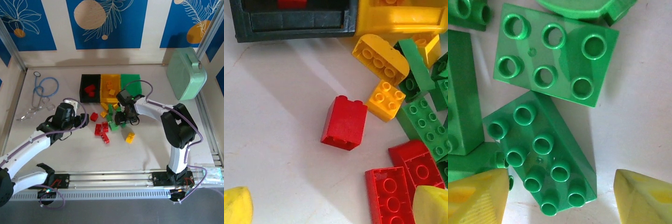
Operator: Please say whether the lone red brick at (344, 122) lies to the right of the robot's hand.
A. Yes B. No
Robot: A. Yes
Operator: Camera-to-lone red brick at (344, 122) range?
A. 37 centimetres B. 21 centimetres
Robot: B. 21 centimetres
